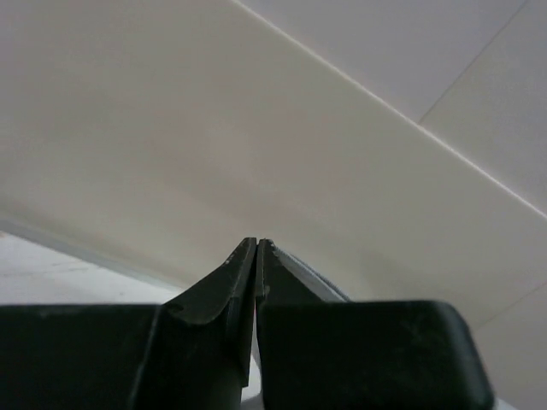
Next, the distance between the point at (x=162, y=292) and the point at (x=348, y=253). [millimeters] Around 398 millimeters, point to point.
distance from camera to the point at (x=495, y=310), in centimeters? The camera is 81.2 centimeters from the point at (x=495, y=310).
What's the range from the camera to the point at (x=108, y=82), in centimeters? About 49.0 centimeters.
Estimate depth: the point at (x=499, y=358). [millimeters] The point at (x=499, y=358) sits about 795 millimeters away.
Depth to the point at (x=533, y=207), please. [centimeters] It's roughly 64.4 centimeters from the lens.
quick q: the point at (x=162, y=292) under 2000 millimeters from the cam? yes
